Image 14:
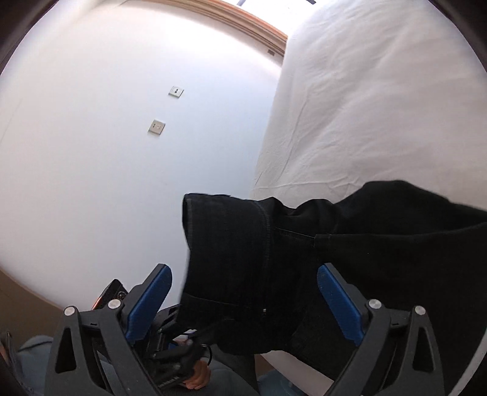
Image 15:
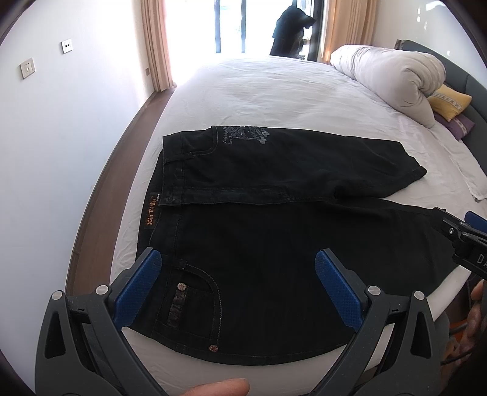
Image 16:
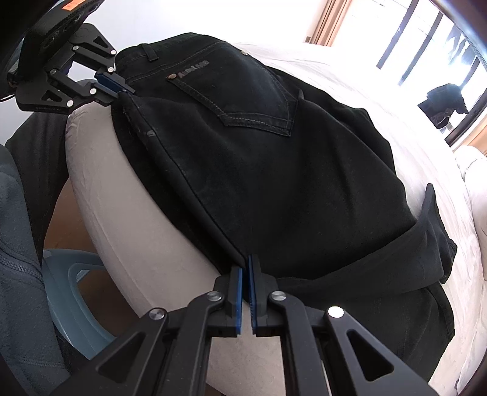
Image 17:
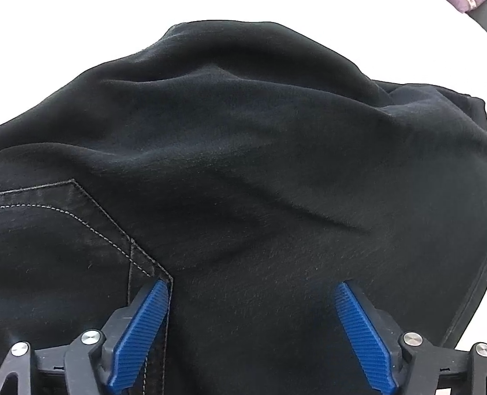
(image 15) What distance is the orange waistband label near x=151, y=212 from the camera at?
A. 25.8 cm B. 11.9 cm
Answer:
A
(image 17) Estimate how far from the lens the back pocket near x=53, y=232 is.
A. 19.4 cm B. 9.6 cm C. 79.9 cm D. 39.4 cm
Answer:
B
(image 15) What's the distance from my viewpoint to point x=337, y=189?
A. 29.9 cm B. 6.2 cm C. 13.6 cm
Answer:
A
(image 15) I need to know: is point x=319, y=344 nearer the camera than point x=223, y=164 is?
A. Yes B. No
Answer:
A
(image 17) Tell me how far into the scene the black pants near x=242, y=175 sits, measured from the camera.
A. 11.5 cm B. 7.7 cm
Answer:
A
